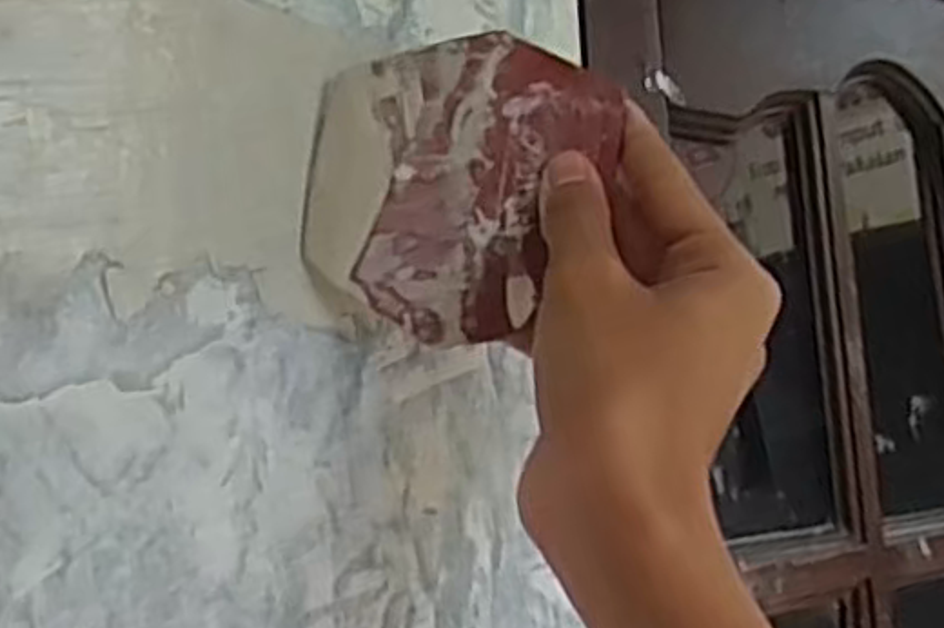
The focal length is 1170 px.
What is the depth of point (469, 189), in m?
0.367
